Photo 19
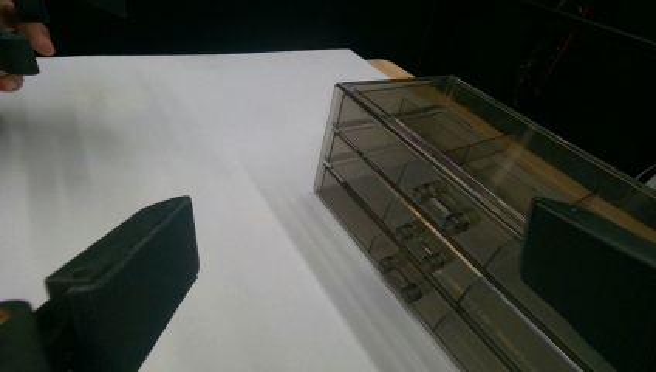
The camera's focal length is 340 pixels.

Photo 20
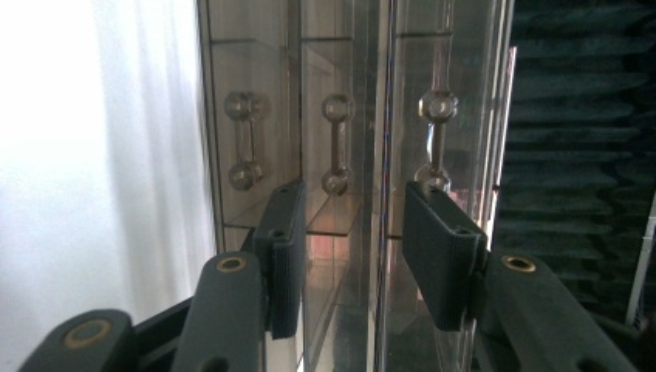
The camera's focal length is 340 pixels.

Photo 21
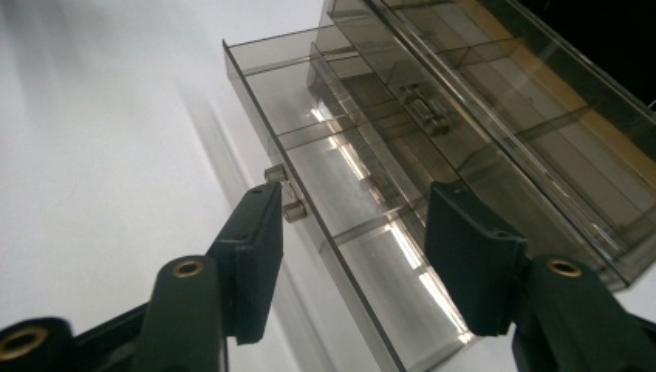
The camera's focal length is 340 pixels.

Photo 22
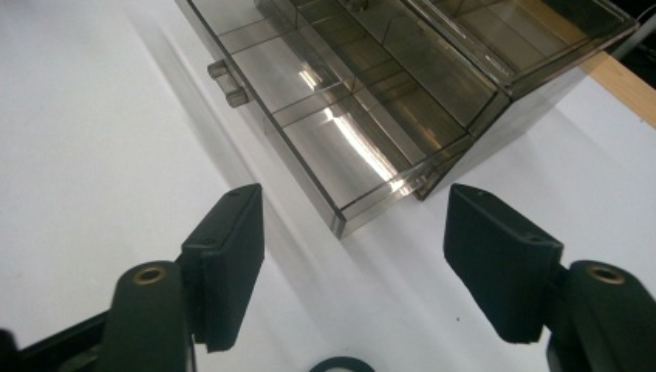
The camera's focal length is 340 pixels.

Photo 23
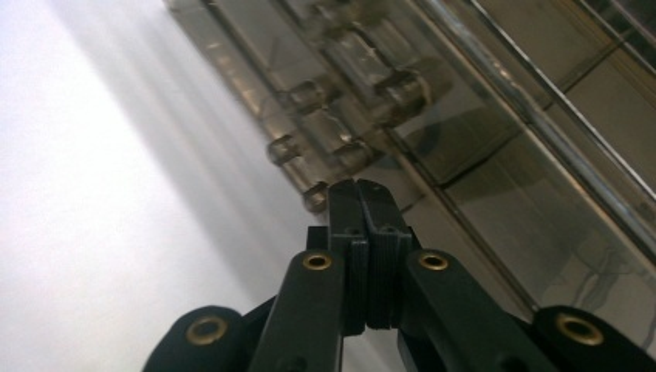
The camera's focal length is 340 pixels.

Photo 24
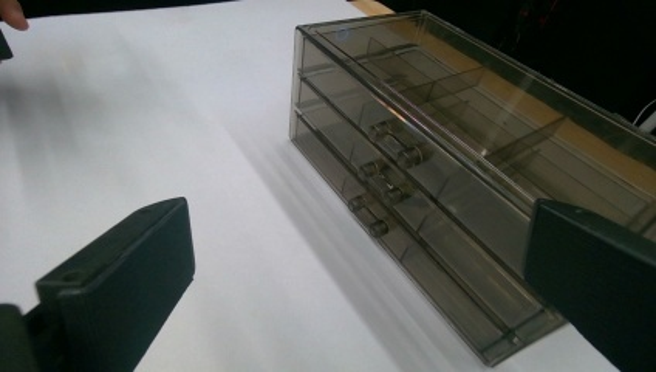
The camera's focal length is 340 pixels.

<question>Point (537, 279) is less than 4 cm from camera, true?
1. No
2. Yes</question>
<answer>1</answer>
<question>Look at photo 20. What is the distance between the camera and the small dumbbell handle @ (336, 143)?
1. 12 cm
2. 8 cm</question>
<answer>1</answer>
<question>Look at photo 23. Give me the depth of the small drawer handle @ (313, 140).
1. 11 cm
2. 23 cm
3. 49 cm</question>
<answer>1</answer>
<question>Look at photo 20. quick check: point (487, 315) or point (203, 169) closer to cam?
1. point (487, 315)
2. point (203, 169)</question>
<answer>1</answer>
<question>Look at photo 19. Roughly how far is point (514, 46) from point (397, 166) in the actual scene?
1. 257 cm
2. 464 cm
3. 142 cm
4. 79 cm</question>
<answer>3</answer>
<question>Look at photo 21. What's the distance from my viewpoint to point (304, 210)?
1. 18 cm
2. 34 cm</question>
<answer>1</answer>
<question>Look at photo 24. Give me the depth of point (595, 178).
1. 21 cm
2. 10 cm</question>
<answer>1</answer>
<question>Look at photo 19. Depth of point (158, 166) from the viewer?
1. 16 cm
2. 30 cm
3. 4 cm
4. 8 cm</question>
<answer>2</answer>
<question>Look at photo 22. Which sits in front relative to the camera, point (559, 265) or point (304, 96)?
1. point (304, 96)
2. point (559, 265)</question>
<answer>2</answer>
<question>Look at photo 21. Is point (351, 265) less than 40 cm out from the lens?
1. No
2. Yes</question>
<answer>2</answer>
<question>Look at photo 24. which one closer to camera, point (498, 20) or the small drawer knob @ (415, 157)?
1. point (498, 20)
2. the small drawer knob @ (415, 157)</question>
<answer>2</answer>
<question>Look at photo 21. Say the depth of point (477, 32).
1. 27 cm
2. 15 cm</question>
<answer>1</answer>
